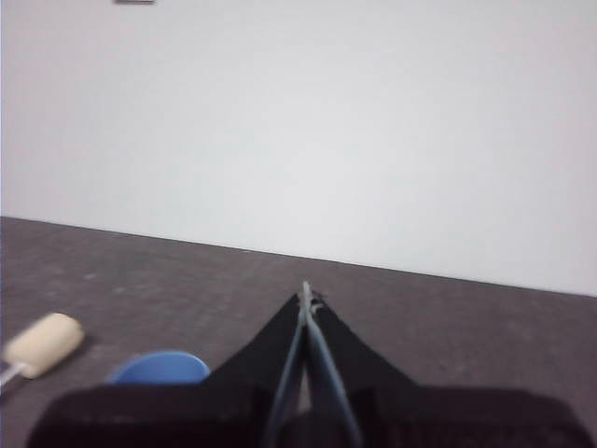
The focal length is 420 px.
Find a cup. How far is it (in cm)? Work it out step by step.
Pixel: (158, 368)
Endpoints: (118, 367), (208, 367)
Apparent size = 208 - 118 = 90 px
Physical size: about 7.6 cm
Depth = focal length * physical size / apparent size = 420 * 7.6 / 90 = 35.5 cm
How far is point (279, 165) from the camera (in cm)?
77.5
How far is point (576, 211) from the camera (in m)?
0.702
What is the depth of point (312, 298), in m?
0.126
